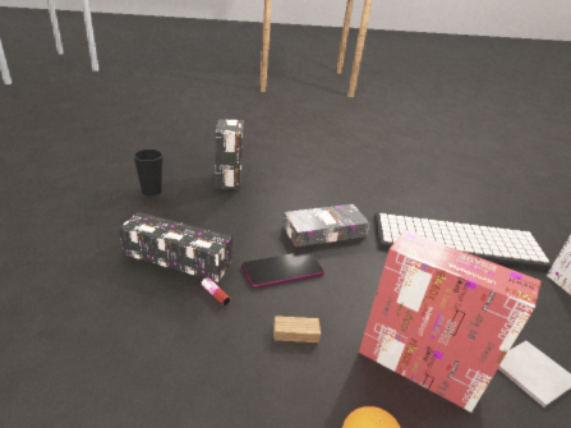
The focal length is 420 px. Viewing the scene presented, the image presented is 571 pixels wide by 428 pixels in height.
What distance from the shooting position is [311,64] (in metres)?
2.309

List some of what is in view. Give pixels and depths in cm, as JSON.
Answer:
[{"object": "tile", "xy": [537, 373], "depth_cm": 68.6}, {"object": "cup", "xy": [150, 170], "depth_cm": 99.5}, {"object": "box", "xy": [446, 317], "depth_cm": 57.7}]

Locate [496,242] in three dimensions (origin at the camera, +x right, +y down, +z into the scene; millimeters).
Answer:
(463, 64, 978)

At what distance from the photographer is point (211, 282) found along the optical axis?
0.767 m

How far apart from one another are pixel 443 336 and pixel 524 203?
2.447 ft

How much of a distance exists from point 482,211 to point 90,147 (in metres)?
1.106

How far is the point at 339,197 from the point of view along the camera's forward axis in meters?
1.120

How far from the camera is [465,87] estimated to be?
2141mm

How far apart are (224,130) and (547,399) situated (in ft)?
2.661

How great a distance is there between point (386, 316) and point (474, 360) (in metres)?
0.125

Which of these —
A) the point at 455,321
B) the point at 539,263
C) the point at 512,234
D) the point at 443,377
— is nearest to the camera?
the point at 455,321

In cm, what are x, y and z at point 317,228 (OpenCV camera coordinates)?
(6.6, 3.1, 91.7)

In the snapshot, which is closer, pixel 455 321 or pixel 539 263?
pixel 455 321

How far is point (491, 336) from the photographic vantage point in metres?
0.554

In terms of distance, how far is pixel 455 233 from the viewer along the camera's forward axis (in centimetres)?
99.4

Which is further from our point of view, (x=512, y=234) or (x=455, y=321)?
(x=512, y=234)

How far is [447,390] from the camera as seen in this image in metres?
0.626

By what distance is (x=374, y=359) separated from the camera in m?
0.678
